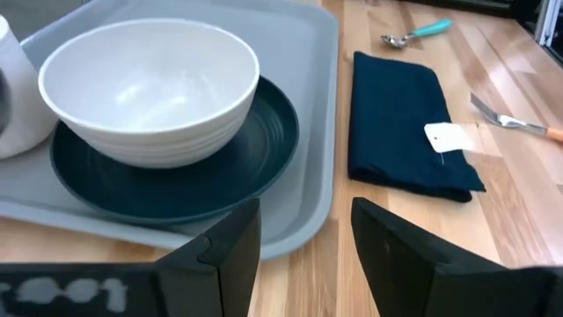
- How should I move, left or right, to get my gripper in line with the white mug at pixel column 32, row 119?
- left
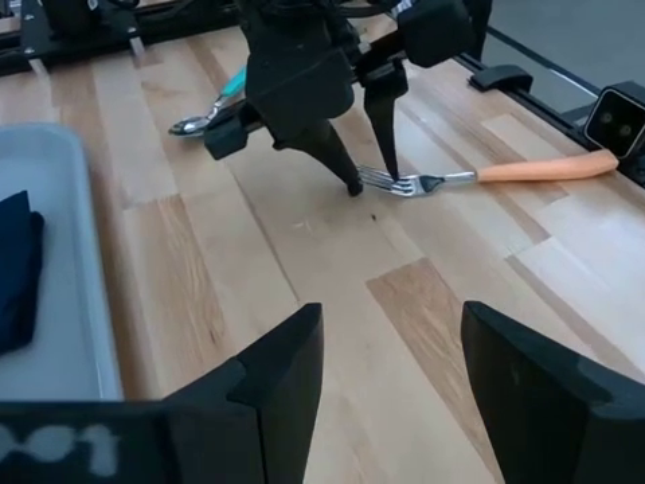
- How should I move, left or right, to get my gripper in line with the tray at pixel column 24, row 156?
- left
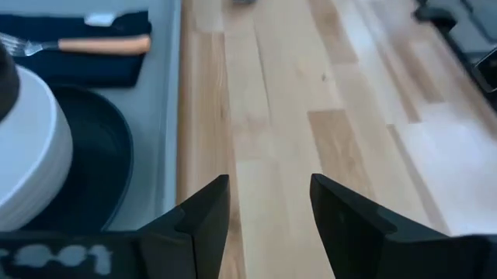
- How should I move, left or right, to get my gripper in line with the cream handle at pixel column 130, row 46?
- left
